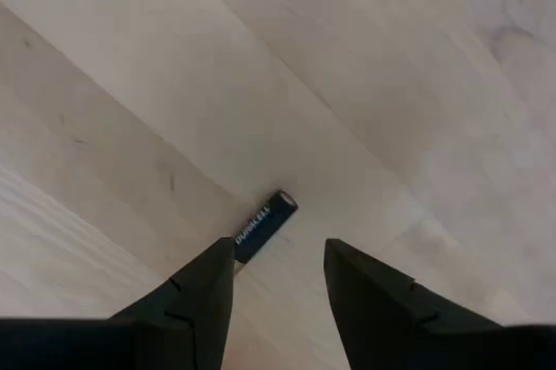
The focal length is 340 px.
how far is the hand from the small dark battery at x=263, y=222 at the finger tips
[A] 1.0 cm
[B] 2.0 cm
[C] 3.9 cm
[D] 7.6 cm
B
